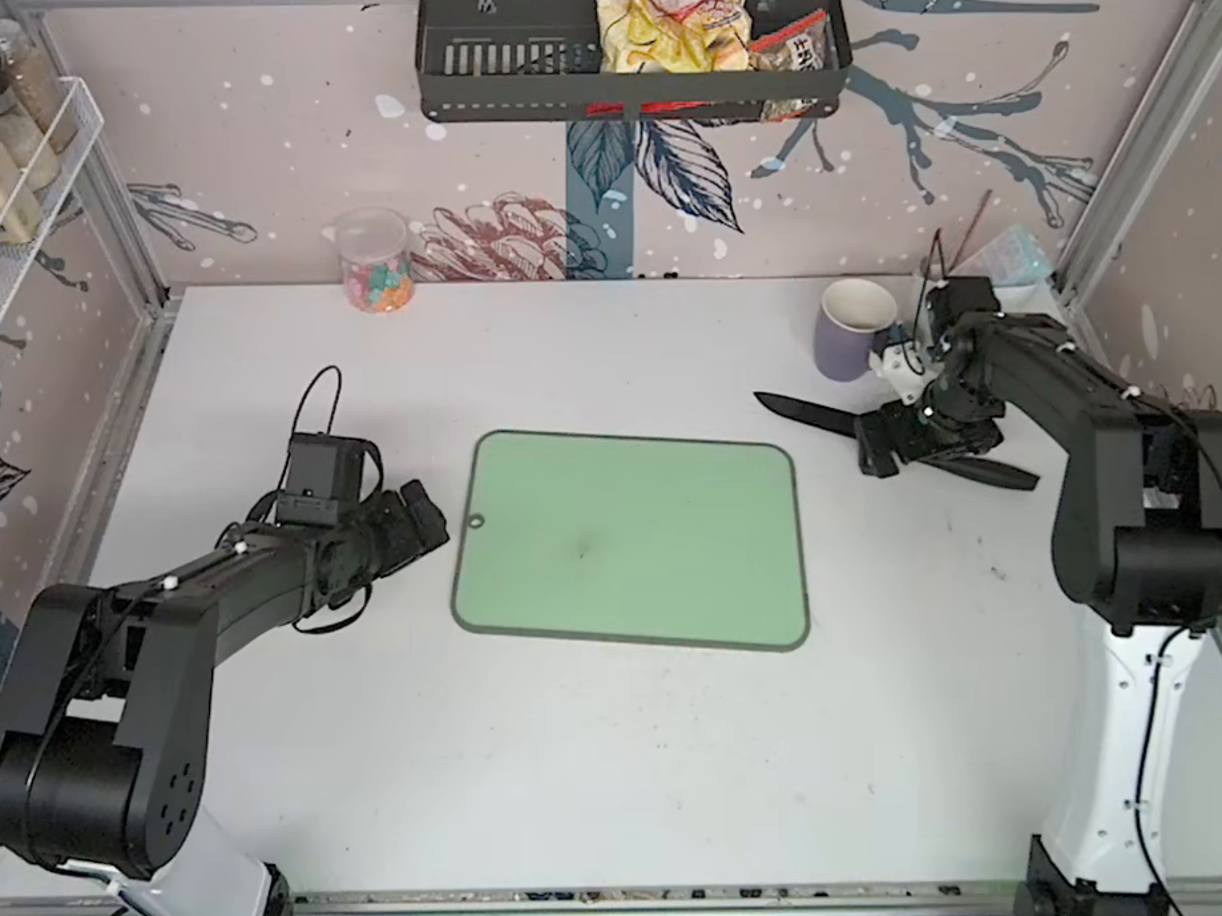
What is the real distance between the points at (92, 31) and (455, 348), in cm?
52.0
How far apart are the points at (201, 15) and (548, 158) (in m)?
0.406
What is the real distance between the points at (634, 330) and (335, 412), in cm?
43.4
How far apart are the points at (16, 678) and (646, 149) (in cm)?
87.3
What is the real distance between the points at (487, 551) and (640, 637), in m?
0.177
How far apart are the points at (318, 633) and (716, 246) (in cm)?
70.8
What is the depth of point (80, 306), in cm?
112.9
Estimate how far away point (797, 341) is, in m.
1.165
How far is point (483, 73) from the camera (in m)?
0.939
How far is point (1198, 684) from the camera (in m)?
0.612
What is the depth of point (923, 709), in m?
0.872
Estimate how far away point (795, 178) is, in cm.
117.9
